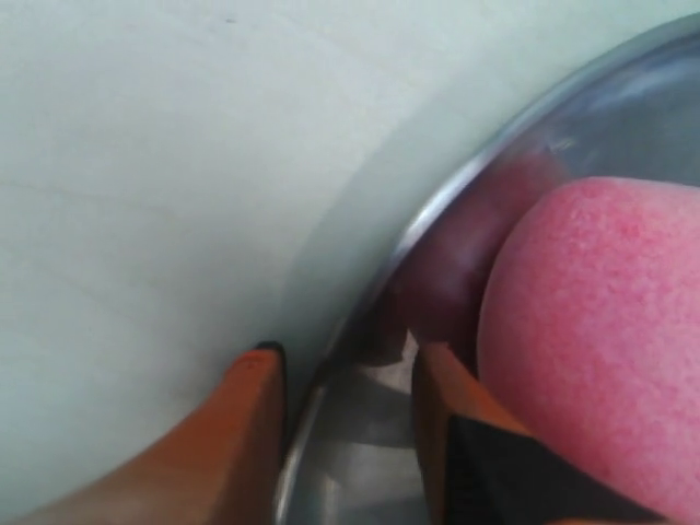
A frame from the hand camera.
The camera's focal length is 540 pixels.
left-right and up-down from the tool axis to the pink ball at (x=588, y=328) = 4.1 centimetres to the right, 2.4 centimetres up.
